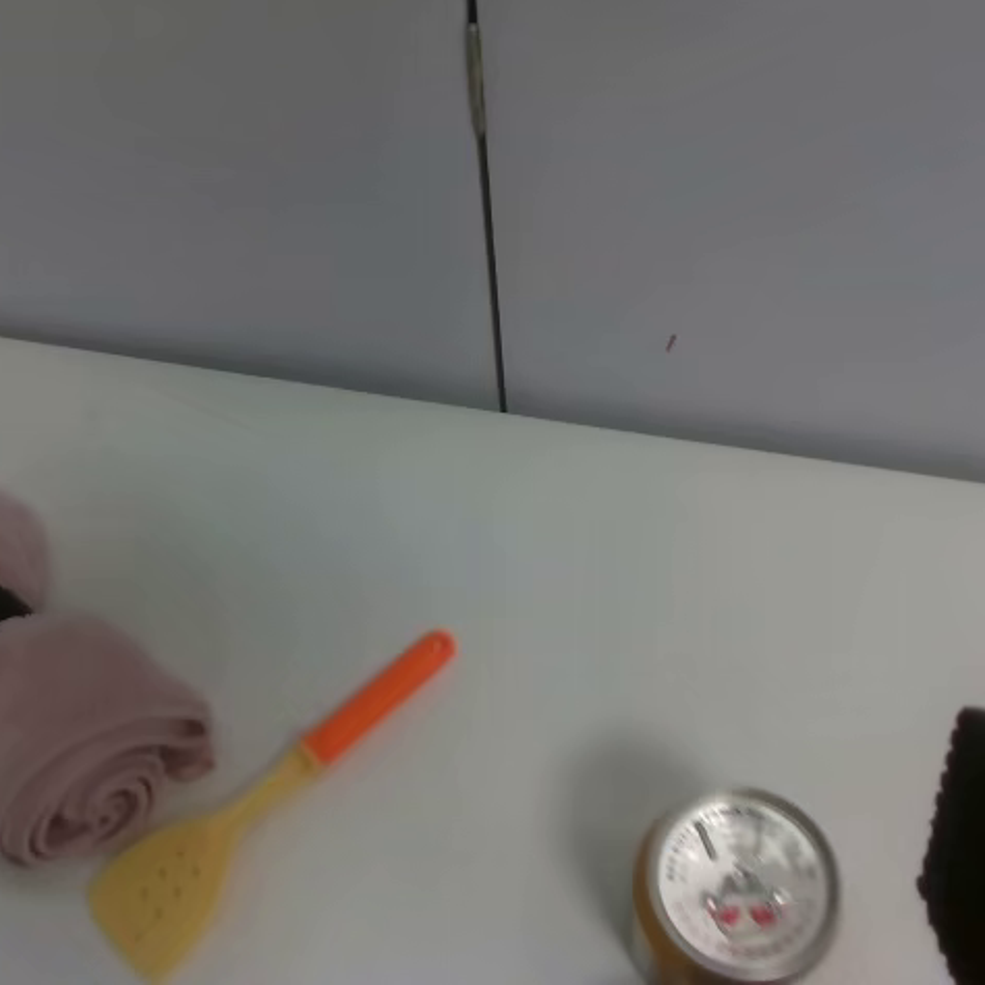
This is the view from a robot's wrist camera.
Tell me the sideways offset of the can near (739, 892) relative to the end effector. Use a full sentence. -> The arm's lateral step to align the jaws with the can near (739, 892) is 10.9 cm right.
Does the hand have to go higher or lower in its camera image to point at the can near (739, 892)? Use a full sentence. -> In the camera picture, the jaws need to travel toward the can near (739, 892) by going down.
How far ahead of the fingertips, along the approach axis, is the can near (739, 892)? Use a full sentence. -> Depth-wise, along the approach, the can near (739, 892) lies in front of the fingers by 21.7 cm.
